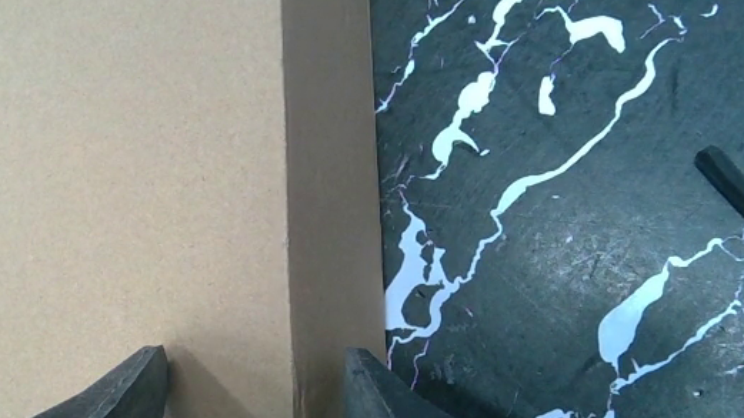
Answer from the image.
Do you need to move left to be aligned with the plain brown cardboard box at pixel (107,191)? Yes
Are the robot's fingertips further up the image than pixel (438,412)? Yes.
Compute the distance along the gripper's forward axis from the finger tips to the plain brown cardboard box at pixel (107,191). Measured along the approach axis, the fingertips are short of the plain brown cardboard box at pixel (107,191) by 4.2 cm.
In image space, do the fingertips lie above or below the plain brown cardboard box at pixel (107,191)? The fingertips appear below the plain brown cardboard box at pixel (107,191) in the image.
